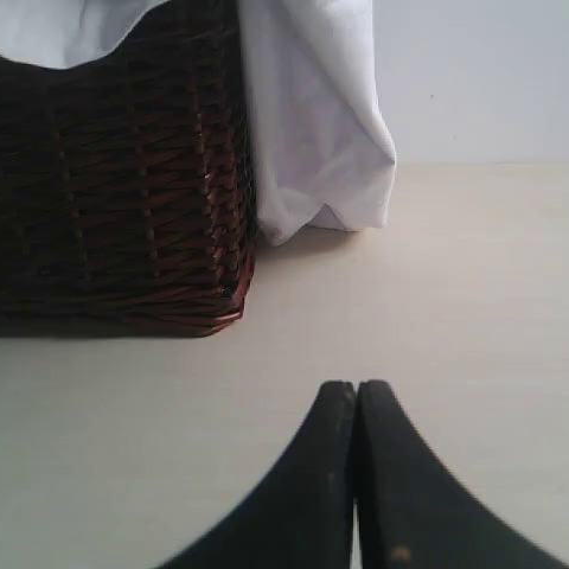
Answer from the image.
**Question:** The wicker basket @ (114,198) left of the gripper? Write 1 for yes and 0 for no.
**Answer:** 1

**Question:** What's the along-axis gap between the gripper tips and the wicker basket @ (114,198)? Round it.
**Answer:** About 24 cm.

